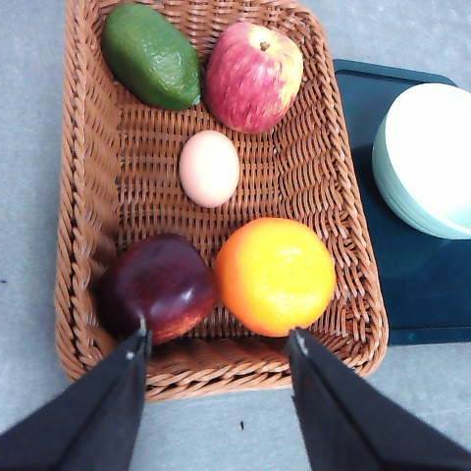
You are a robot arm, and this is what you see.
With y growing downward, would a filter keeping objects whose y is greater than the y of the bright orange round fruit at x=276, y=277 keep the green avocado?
no
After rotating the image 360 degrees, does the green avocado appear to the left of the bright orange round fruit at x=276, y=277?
yes
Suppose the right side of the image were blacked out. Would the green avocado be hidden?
no
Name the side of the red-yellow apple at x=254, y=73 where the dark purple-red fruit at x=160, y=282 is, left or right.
left
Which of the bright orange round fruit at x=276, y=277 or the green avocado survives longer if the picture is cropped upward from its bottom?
the green avocado
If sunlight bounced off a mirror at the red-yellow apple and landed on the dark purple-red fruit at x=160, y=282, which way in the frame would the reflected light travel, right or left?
left
